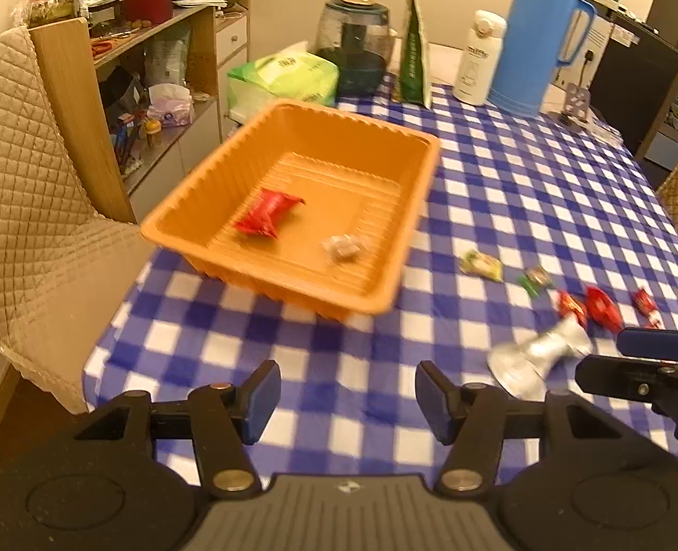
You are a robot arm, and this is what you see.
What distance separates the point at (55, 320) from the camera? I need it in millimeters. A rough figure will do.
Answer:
approximately 643 mm
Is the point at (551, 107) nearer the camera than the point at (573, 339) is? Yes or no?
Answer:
no
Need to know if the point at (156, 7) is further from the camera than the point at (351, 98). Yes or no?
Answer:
yes
